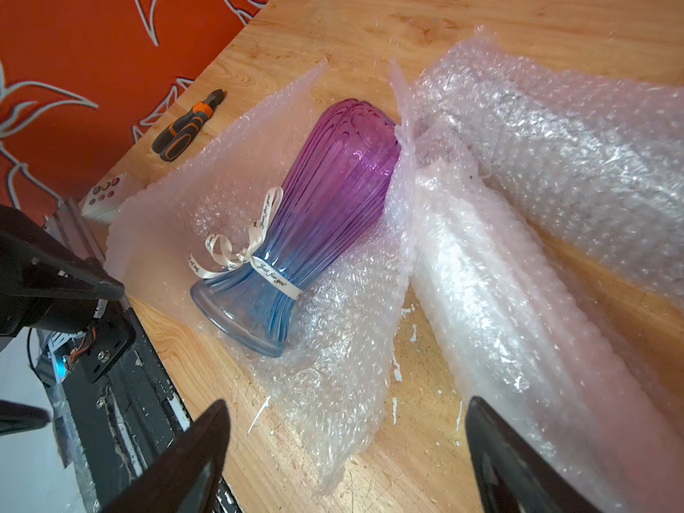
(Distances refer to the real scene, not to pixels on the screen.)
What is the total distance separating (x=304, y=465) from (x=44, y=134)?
69.4 cm

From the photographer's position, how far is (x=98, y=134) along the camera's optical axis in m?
0.585

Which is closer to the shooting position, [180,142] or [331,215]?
[331,215]

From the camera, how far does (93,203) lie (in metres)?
0.486

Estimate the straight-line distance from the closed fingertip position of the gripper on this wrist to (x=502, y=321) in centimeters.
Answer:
11.8

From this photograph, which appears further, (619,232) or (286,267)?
(286,267)

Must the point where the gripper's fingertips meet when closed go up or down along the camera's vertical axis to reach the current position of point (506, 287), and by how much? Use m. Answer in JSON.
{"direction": "up", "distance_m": 0.031}

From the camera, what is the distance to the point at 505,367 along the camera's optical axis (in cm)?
16.2

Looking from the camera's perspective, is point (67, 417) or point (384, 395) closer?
point (384, 395)

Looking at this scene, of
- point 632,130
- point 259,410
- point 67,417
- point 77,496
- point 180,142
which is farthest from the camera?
point 180,142

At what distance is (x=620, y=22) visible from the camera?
0.315 m

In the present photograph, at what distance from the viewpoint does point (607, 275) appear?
228 mm

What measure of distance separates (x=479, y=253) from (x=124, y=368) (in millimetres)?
428

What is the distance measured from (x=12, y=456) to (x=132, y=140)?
534mm

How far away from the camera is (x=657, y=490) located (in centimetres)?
12.3

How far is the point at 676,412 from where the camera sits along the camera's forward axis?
18.6 cm

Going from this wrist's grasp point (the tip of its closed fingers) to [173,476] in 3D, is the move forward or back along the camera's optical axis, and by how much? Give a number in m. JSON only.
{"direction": "back", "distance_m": 0.028}

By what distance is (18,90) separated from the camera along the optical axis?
19.28 inches

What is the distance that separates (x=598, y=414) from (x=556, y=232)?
13.2 centimetres

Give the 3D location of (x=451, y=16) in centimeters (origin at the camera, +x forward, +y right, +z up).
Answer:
(41.6, 16.4, 33.3)

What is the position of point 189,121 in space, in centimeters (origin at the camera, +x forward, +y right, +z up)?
(51.9, -27.3, 22.7)

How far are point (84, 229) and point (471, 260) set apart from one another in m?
0.644

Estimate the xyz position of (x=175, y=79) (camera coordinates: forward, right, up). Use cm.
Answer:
(63.0, -36.4, 36.2)

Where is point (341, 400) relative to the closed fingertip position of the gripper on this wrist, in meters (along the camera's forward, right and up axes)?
(0.166, -0.003, -0.072)

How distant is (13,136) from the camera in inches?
20.03

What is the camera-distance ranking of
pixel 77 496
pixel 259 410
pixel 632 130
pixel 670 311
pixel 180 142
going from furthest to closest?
pixel 180 142 → pixel 77 496 → pixel 259 410 → pixel 670 311 → pixel 632 130

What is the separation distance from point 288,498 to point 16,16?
739 millimetres
